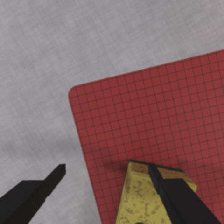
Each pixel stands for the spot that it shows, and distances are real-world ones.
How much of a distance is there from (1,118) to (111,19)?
0.147 metres

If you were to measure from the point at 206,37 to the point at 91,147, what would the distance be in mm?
156

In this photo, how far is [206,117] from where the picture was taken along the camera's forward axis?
0.147 meters

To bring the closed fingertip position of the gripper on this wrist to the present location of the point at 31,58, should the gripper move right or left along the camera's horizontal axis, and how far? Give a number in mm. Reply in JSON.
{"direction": "left", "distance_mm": 74}

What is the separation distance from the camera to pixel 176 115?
14.9 cm

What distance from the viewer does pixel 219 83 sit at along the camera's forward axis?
0.470 feet

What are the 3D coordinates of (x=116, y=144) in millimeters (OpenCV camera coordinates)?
(5, 34, 155)

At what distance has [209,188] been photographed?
15.2cm

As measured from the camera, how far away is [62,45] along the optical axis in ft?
0.497

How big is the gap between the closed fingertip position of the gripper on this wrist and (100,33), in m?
0.126

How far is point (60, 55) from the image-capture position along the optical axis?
6.00 inches

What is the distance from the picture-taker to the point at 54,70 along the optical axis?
15.4 cm

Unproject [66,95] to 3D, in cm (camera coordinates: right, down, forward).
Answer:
(-4.5, -1.6, 15.5)

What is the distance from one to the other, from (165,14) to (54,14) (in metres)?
0.107

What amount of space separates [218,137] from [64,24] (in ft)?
0.619

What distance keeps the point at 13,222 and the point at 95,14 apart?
0.538 ft

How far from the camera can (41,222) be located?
167mm

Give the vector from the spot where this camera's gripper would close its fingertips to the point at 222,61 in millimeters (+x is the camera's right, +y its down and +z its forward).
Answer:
(112, -97, 10)

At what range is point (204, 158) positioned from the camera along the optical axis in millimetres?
150

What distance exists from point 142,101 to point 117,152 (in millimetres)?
58

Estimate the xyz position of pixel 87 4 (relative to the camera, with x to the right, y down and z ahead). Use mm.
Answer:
(-23, -103, 147)
